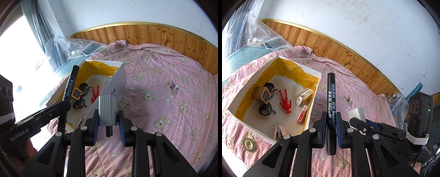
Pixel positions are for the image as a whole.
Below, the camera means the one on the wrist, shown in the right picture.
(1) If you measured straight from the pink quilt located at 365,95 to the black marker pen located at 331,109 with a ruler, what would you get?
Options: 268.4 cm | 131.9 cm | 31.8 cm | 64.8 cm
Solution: 64.8 cm
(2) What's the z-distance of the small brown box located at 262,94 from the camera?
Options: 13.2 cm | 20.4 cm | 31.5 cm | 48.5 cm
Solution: 20.4 cm
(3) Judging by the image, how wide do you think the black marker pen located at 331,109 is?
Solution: 1.3 cm.
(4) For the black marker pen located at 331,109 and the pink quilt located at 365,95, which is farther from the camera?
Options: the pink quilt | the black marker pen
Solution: the pink quilt
